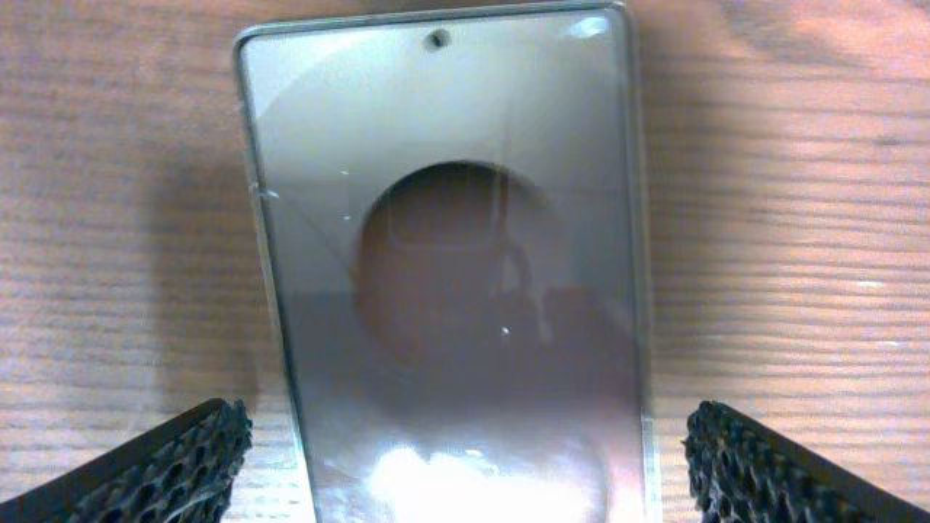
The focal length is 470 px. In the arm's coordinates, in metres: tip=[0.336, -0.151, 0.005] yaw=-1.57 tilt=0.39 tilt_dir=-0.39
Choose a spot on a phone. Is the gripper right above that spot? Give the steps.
Phone: pixel (452, 247)
Spot straight below the gripper: (455, 402)
Offset right in the image ≈ -0.001 m
Offset up in the image ≈ 0.036 m
Image right, in the arm's axes = (cos(yaw), sin(yaw)) = (cos(-1.57), sin(-1.57)) = (0.001, -1.000)
Image up, in the arm's axes = (-sin(yaw), cos(yaw)) = (1.000, 0.001)
Move = offset right · image right + offset up · image up = -0.001 · (0.001, -1.000) + 0.036 · (1.000, 0.001) = (0.036, 0.001) m
Target = tip + move = (0.336, -0.151) + (0.036, 0.001) = (0.372, -0.150) m
Length of the move = √(0.036² + 0.001²) = 0.036 m
Lined up (within 0.02 m)? 0.036 ≥ 0.02, so no
